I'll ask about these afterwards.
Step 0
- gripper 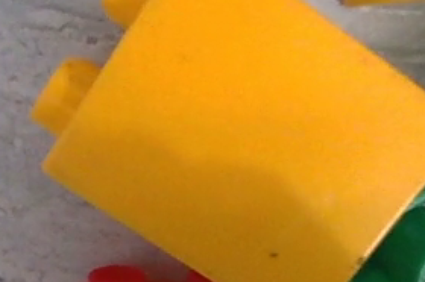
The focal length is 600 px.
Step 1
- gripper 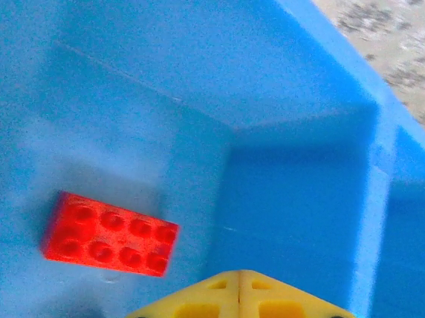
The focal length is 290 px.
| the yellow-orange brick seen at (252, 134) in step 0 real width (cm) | 3.7 |
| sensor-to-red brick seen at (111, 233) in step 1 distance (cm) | 14.9 |
